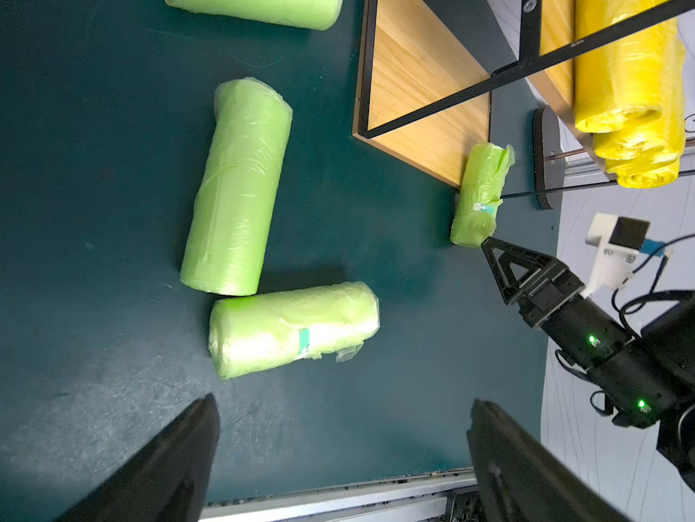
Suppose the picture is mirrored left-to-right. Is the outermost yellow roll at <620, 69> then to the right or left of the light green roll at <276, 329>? left
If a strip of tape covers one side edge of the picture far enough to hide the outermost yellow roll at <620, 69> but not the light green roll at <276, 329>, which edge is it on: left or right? right
